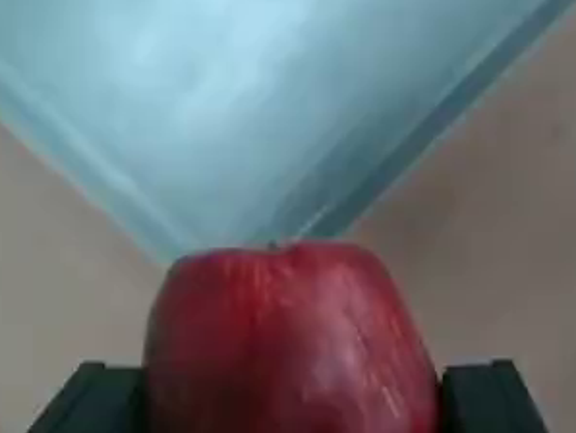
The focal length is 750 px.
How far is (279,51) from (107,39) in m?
0.079

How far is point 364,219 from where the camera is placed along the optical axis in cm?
35.7

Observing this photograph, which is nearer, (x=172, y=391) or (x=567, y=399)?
(x=172, y=391)

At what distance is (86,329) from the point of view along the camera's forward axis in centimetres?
38.0

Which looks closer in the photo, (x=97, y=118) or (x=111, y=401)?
(x=111, y=401)

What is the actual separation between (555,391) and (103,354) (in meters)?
0.225

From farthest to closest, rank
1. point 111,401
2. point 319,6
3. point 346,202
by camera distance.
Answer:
1. point 346,202
2. point 319,6
3. point 111,401

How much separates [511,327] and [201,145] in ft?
0.572

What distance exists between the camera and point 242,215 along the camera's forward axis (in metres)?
0.359

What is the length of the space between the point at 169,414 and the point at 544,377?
28.7cm

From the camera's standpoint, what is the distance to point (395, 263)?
0.362 metres

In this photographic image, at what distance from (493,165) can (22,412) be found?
0.864ft

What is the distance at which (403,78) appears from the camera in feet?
1.107

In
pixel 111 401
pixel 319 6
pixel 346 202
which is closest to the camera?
pixel 111 401

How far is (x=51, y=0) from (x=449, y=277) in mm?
226

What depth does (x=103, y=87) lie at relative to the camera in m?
0.348

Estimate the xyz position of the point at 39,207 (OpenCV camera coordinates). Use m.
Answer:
(-0.117, -0.005, 0.366)

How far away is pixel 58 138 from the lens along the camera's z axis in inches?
14.00

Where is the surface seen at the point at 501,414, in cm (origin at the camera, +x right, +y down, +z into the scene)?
(3.4, 3.2, 12.0)

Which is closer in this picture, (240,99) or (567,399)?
(240,99)

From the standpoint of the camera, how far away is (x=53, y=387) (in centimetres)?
38.9

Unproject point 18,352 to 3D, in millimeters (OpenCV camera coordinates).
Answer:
(-131, 66, 385)

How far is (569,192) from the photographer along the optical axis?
348 mm
